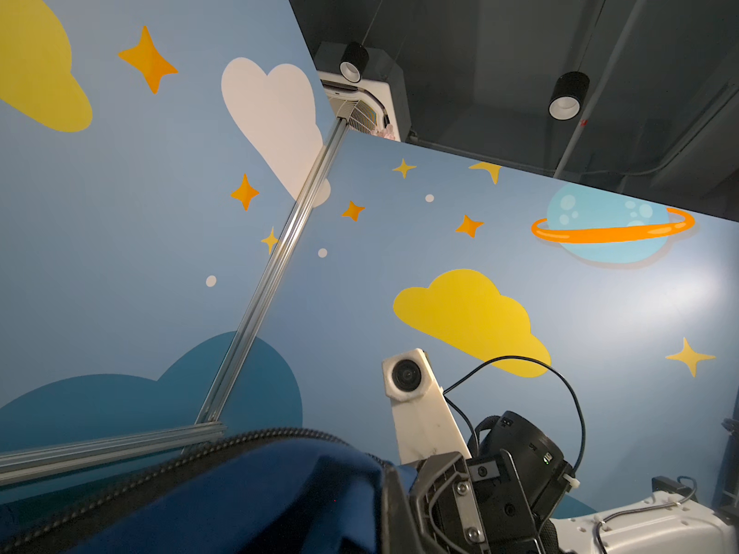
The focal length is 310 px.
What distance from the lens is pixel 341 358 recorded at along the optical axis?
74.4 cm

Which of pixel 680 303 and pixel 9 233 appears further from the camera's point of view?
pixel 680 303

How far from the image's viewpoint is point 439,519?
0.15 meters

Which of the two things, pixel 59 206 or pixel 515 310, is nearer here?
pixel 59 206

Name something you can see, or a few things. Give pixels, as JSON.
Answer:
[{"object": "blue cloth", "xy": [250, 498]}]

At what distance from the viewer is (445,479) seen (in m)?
0.17

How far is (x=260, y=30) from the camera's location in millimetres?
622

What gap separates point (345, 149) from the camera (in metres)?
0.91

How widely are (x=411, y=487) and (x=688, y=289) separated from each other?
2.505 feet

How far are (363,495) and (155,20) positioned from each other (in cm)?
61.9

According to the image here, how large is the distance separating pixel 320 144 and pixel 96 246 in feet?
1.91

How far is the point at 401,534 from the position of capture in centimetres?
6.1

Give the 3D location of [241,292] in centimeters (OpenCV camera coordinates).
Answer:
(-31.9, 4.0, 77.7)

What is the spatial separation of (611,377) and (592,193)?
14.89 inches

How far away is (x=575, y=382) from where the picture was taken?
0.61 meters

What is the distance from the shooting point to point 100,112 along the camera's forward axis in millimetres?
436

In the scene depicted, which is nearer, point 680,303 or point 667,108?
point 680,303

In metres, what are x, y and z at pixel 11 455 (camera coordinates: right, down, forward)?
(-0.494, 0.228, 0.411)
